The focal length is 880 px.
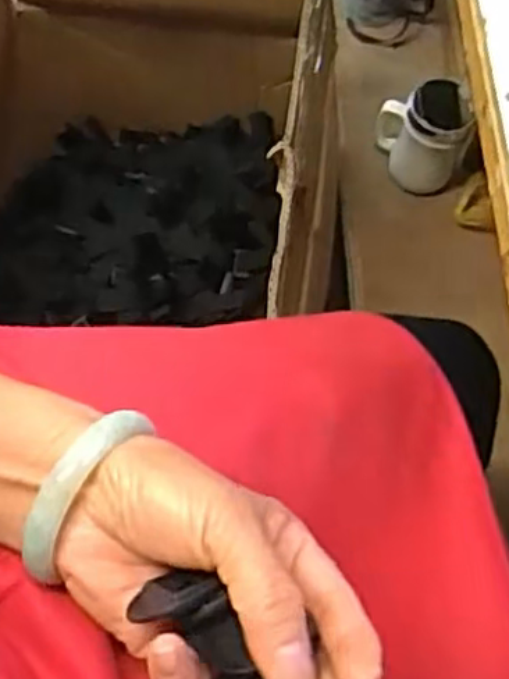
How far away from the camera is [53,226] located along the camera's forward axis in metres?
1.016

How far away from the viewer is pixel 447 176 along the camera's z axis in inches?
39.32

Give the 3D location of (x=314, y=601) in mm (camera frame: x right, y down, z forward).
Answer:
(21, 92, 318)

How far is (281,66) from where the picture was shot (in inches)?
39.00

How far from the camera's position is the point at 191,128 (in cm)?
113.1

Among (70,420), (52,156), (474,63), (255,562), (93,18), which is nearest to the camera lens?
(255,562)

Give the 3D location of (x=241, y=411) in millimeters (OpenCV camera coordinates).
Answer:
(-6, 34, 423)

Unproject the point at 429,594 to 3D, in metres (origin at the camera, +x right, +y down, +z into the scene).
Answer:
(0.088, 0.127, 0.450)

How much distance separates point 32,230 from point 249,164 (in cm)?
26.2

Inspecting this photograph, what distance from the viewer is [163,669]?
292 mm

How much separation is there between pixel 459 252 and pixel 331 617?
0.757 m

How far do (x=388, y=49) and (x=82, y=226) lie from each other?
459 mm

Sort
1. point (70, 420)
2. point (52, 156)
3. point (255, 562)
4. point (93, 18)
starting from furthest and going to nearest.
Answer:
point (52, 156), point (93, 18), point (70, 420), point (255, 562)

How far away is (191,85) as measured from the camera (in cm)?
104.0

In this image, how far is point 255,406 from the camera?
424mm

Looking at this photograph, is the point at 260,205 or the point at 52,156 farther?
the point at 52,156

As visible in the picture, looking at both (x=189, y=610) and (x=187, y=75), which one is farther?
(x=187, y=75)

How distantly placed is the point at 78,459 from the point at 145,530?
36 millimetres

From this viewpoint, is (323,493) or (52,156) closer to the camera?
(323,493)

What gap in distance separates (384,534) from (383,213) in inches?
25.81

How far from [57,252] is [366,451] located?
2.050 ft

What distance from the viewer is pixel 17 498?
332mm

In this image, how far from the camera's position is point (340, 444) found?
0.437 meters
